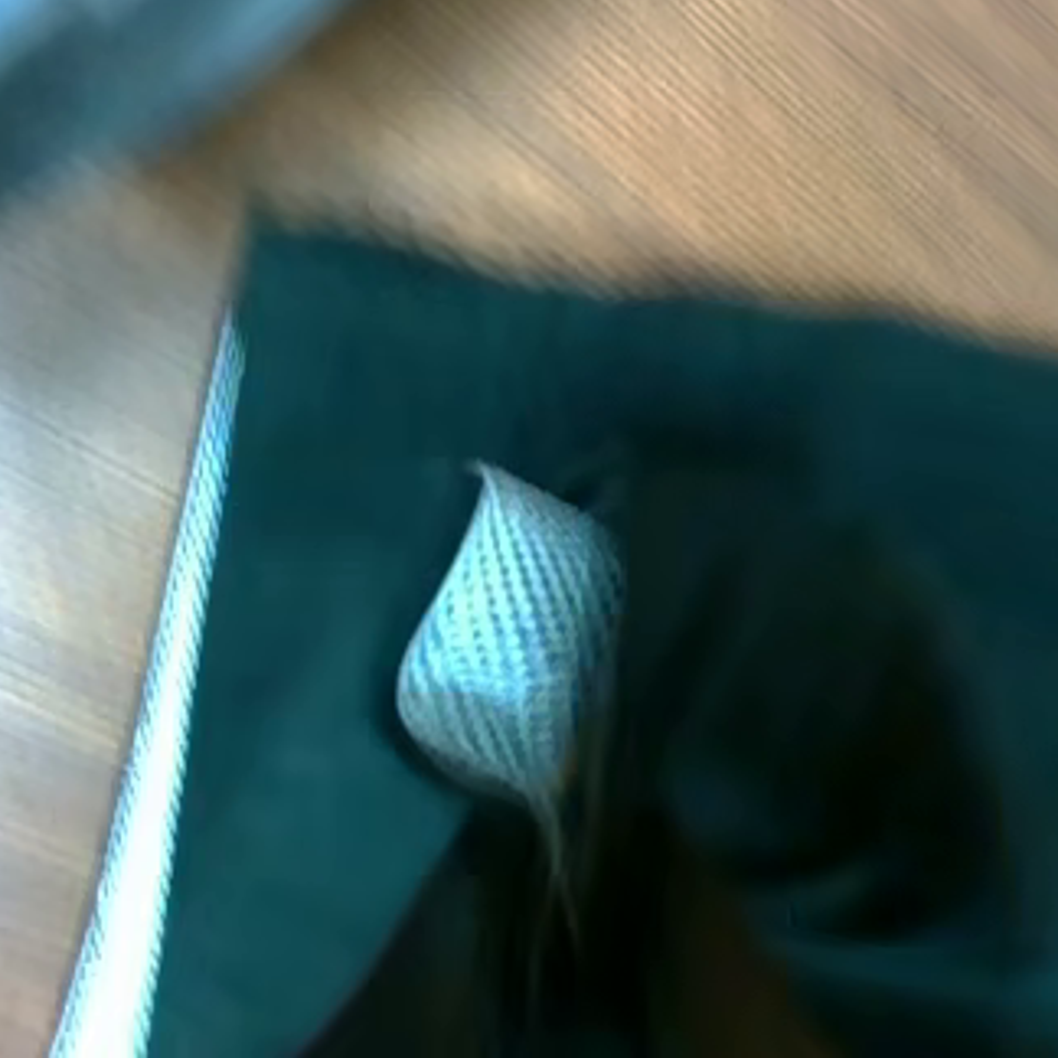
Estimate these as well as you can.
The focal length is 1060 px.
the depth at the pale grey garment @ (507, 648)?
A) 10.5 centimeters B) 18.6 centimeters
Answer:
B)
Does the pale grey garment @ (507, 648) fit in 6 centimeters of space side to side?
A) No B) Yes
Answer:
B)
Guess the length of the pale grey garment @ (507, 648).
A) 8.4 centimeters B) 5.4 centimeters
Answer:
B)
